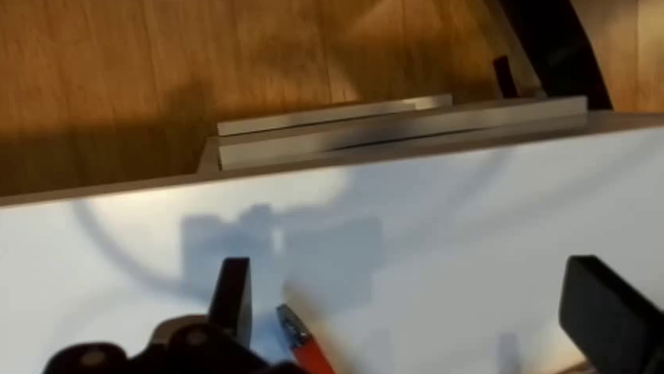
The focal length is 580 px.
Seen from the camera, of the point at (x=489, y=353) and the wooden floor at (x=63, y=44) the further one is the wooden floor at (x=63, y=44).
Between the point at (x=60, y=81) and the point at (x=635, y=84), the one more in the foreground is the point at (x=60, y=81).
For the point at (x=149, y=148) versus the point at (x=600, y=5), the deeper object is the point at (x=600, y=5).
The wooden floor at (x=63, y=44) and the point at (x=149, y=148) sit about 0.21 meters from each other.
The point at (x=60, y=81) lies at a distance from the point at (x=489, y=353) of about 0.87 meters.
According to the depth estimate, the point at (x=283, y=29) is 0.97 meters from the camera.
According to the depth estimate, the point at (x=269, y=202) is 0.22 meters from the camera.
